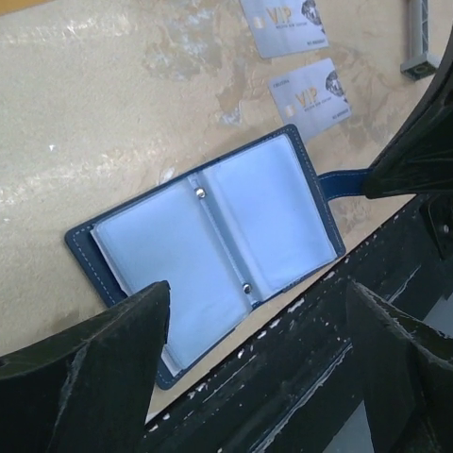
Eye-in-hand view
Input: Work out how far the gripper fingertips are from the silvery VIP card at (310, 96). (Unit: centimeters) Leave out the unit.
Output: 21.0
